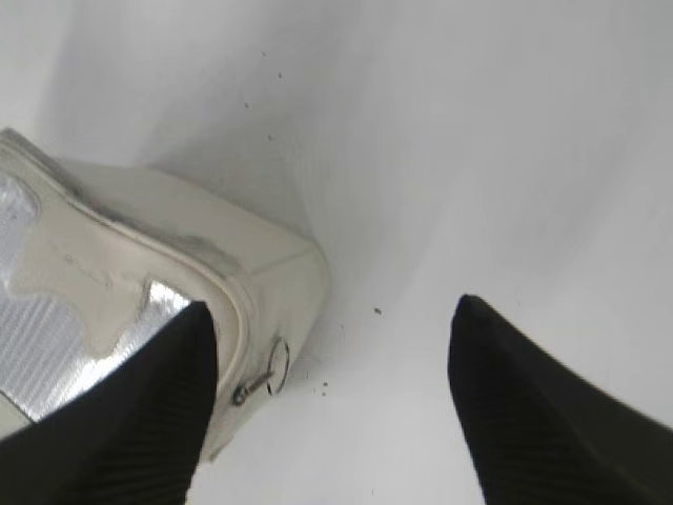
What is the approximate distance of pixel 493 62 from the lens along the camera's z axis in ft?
1.010

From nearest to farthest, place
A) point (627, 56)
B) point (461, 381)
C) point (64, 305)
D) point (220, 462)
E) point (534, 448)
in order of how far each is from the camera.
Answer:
point (534, 448) → point (461, 381) → point (64, 305) → point (627, 56) → point (220, 462)

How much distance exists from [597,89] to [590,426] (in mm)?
273

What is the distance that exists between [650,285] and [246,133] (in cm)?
26.3

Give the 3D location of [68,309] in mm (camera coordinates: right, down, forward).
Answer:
(-118, 33, 227)

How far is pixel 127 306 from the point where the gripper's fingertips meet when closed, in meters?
0.127

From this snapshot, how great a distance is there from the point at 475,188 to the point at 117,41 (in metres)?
0.270

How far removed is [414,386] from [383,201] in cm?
12.0

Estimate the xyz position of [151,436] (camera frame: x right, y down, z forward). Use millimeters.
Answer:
(-30, 33, 84)

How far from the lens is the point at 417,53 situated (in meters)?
0.318

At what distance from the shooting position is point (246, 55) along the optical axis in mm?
346

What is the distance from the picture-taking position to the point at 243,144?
1.149 feet

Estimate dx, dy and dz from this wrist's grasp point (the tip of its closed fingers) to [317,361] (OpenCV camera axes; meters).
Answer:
(-0.013, 0.060, 0.225)

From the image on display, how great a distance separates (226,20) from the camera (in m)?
0.348

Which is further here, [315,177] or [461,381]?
[315,177]

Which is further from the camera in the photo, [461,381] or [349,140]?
[349,140]

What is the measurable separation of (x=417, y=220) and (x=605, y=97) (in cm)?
12.6

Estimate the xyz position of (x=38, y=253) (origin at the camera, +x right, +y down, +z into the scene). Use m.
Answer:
(-0.133, 0.009, 0.231)

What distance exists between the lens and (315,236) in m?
0.341

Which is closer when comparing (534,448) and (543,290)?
(534,448)

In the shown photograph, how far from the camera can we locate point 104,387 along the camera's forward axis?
83 mm

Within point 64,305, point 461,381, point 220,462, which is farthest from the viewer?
point 220,462

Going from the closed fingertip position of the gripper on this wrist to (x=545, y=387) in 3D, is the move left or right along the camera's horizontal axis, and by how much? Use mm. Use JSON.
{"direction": "right", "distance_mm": 33}

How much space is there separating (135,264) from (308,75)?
0.178 metres

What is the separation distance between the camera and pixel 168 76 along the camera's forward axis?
361mm

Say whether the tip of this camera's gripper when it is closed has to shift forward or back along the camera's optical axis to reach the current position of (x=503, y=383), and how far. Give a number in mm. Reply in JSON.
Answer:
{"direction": "back", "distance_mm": 32}

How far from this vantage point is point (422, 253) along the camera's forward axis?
0.325m
